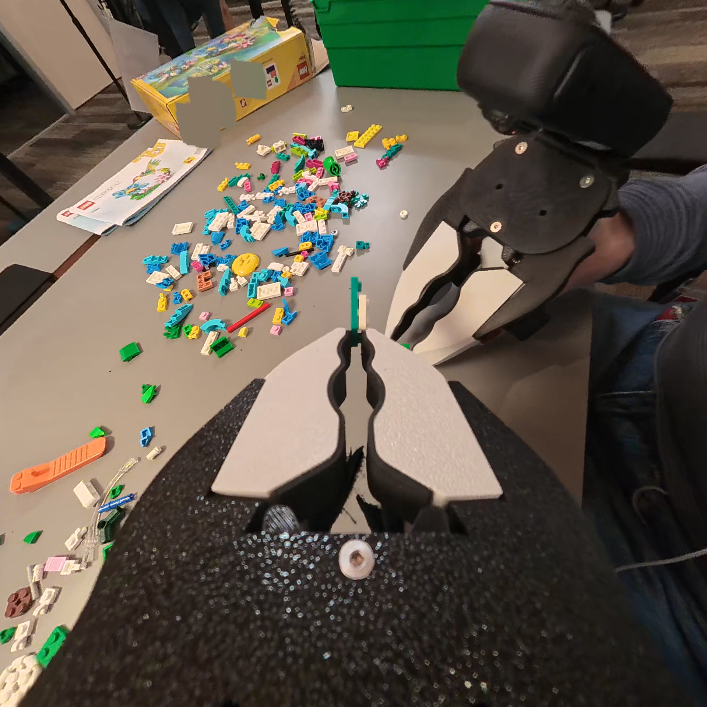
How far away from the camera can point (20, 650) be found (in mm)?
188

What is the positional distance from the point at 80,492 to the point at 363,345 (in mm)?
262

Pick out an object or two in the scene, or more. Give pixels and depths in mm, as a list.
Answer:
- small teal-and-white plate assembly (358, 306): 136 mm
- grey table (95, 306): 341 mm

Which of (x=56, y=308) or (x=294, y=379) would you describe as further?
(x=56, y=308)

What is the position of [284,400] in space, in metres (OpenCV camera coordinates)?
(-0.020, 0.014, 0.088)

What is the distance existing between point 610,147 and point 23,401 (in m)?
0.484

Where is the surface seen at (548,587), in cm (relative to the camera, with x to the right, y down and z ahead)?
(3.1, 3.7, 4.7)

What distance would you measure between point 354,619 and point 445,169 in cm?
41.3

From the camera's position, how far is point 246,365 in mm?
265

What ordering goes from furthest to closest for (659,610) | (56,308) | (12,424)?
(56,308) → (12,424) → (659,610)

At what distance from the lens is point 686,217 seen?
0.580 ft

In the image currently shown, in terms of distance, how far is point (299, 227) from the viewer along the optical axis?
13.38 inches

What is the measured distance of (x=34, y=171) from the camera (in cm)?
240.2

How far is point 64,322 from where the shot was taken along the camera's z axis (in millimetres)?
336

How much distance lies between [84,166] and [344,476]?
10.800 ft

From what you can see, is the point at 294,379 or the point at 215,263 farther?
the point at 215,263

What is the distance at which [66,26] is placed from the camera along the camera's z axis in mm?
2732

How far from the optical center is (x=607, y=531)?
0.252 m
